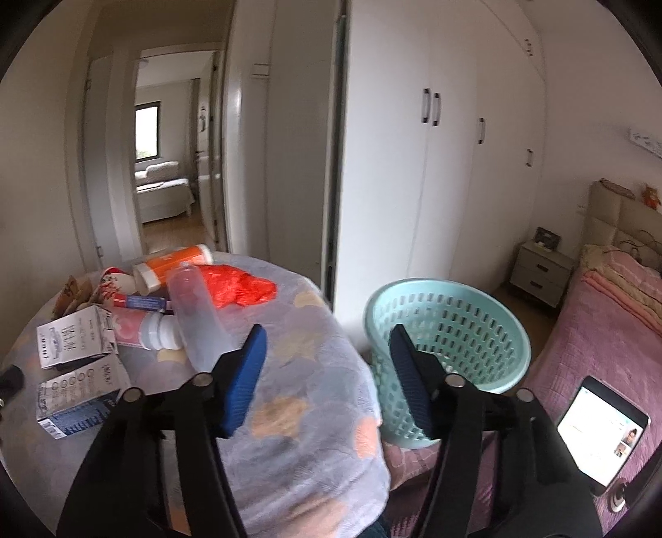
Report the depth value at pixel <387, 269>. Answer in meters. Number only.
0.878
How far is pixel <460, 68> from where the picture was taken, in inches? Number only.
26.1
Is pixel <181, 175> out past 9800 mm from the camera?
no
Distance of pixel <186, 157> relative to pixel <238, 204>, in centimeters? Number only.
436.6
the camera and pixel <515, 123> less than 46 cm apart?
no
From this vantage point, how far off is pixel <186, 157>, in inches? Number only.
162.9
